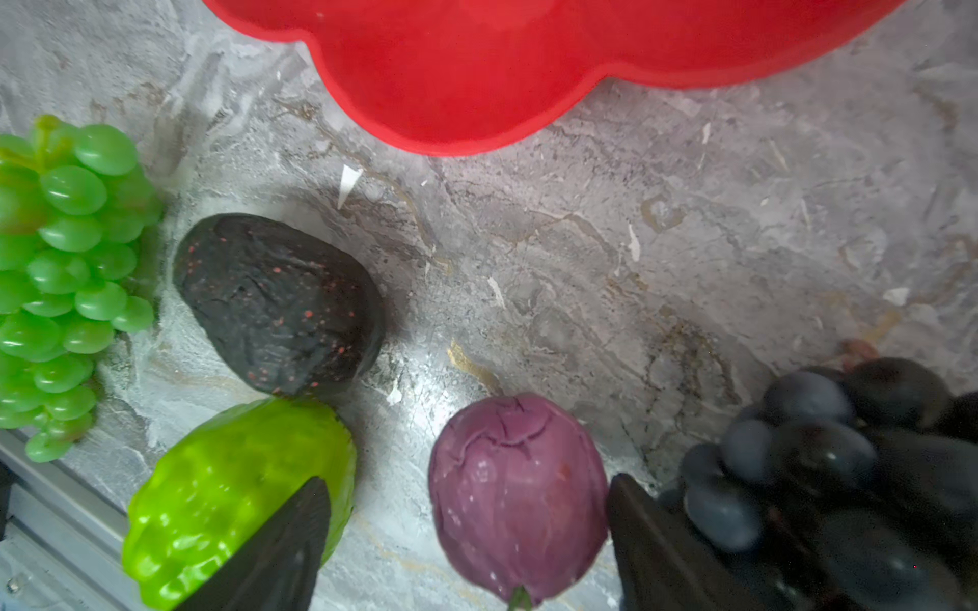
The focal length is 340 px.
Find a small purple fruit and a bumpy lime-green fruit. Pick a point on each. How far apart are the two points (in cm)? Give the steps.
Small purple fruit: pixel (517, 480), depth ≈ 8.6 cm
Bumpy lime-green fruit: pixel (225, 478), depth ≈ 11.2 cm
Offset across the image ≈ 9.3 cm
Depth offset = 11.2 − 8.6 = 2.6 cm
Distance = √(offset across the image² + depth offset²) = √(9.3² + 2.6²) = 9.7 cm
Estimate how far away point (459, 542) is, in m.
0.09
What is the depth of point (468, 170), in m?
0.14
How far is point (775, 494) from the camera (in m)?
0.09
